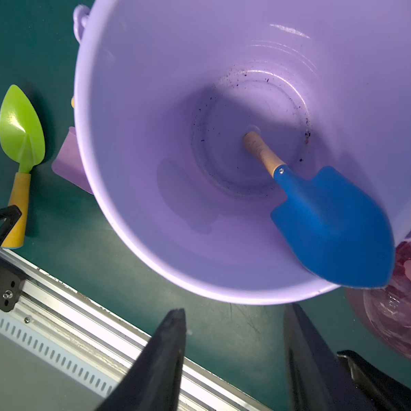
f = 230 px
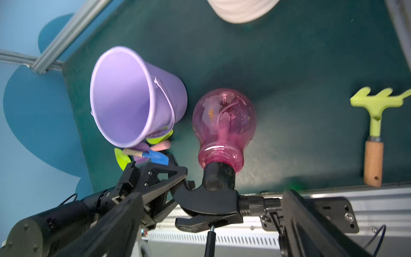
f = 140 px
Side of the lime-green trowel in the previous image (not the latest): left.
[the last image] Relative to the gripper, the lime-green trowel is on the right.
